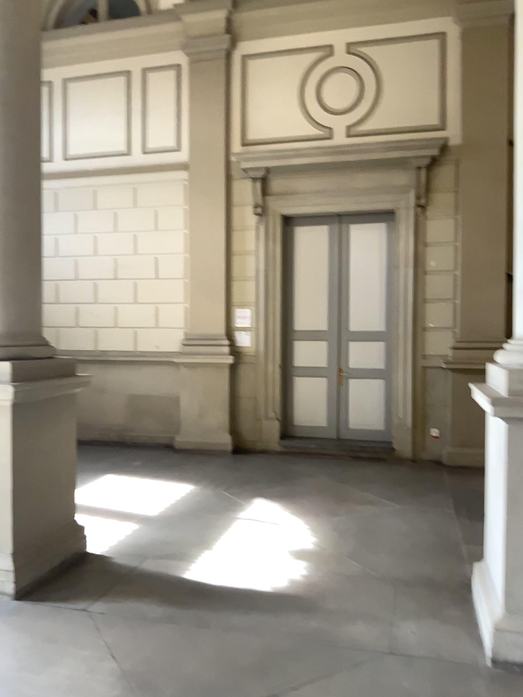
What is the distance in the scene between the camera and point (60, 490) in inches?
162

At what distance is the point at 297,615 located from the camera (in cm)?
336

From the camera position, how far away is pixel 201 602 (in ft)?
11.5

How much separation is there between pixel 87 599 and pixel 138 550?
0.79 meters

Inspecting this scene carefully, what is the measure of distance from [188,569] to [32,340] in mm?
1889

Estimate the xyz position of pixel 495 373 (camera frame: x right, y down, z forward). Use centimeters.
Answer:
(114, 16, 281)

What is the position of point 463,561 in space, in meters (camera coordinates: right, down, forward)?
(1.43, 1.56, 4.11)

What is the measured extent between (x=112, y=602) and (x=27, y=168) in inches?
111

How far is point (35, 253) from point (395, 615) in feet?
10.5

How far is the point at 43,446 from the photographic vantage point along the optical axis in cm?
389

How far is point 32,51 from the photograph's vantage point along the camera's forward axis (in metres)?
3.91

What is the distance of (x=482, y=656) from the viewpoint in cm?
292

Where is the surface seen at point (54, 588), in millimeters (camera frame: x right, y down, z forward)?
(-1307, 1570, 3688)

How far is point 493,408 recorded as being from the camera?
289 cm

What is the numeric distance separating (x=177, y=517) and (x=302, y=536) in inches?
43.7

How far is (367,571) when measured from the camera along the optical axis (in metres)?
3.96

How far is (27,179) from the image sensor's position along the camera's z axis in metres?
3.88
